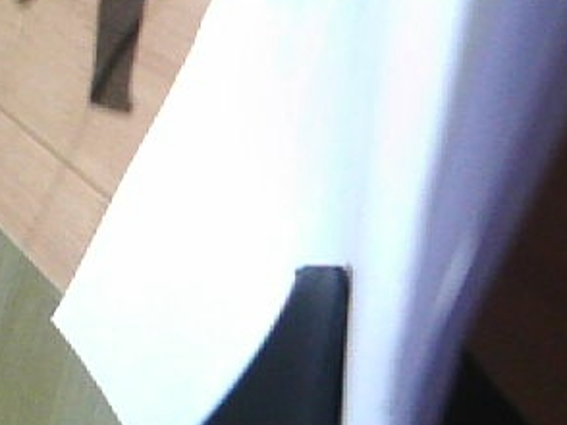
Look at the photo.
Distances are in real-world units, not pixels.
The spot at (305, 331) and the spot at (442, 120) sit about 50 millimeters from each other.
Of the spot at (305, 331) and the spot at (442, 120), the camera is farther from the spot at (442, 120).
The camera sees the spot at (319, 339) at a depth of 97 millimeters.
